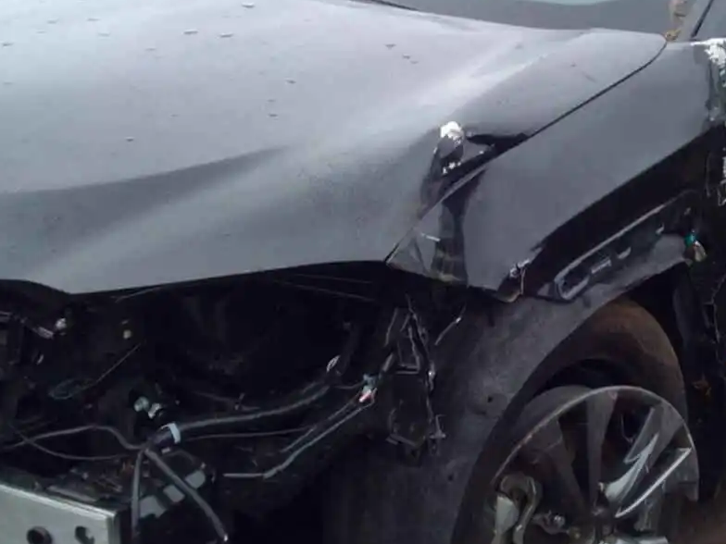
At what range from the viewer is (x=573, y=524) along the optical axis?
2.50 metres

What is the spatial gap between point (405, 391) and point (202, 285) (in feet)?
1.22

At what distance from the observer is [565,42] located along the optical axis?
249 cm

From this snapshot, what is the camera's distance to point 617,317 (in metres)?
2.48

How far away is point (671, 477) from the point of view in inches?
105

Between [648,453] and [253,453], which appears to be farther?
[648,453]

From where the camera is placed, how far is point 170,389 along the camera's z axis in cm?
222

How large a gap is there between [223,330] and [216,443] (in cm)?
19

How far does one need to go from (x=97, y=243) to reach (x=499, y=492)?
88 cm

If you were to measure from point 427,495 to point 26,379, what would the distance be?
2.23ft

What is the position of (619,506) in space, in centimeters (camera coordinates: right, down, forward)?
(51, 47, 256)

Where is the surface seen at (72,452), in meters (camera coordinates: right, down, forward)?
(-0.48, 0.30, 2.19)

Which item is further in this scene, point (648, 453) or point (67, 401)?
point (648, 453)

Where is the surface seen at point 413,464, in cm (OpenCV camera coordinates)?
(9, 32, 217)

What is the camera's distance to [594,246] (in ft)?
7.56

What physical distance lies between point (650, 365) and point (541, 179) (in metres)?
0.63

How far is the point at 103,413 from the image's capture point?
214 centimetres

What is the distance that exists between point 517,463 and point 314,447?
0.47m

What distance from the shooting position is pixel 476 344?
2.21 m

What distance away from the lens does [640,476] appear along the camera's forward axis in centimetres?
260
